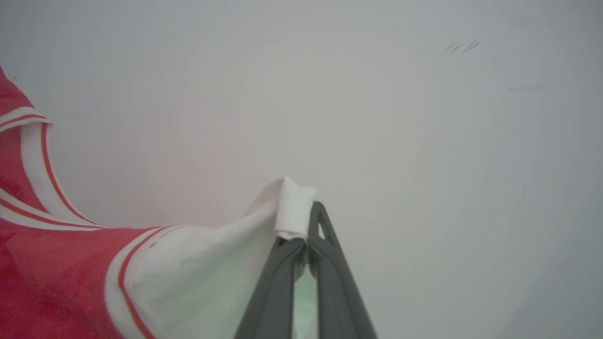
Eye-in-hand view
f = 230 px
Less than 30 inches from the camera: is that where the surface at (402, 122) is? yes
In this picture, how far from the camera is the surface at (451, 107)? From the look of it, the surface at (451, 107) is 14.3 inches from the camera.
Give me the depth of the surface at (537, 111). From where the picture was taken, the surface at (537, 111) is about 14.1 inches away.
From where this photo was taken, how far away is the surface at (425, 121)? The z-distance from the camera to the surface at (425, 121) is 14.5 inches.
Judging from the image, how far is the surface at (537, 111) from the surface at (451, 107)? From the surface at (537, 111) to the surface at (451, 107) it is 5.6 inches.
